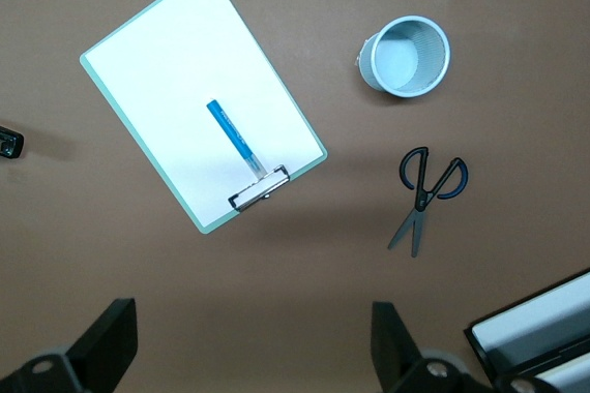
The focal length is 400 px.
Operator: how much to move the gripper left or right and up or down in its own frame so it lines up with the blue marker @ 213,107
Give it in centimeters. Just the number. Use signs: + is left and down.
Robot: (8.2, -9.6)
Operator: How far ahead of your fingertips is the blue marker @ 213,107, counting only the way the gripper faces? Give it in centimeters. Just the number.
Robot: 40.3
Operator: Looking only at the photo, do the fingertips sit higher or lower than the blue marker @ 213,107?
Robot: lower
